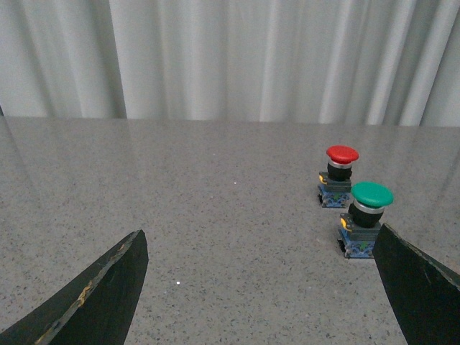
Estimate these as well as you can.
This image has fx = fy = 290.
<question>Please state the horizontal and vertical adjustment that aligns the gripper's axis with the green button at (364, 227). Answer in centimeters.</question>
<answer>Move 12.6 cm right and 11.7 cm down.</answer>
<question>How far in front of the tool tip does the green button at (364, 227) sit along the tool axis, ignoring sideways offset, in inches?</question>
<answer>Approx. 5.7 in.</answer>
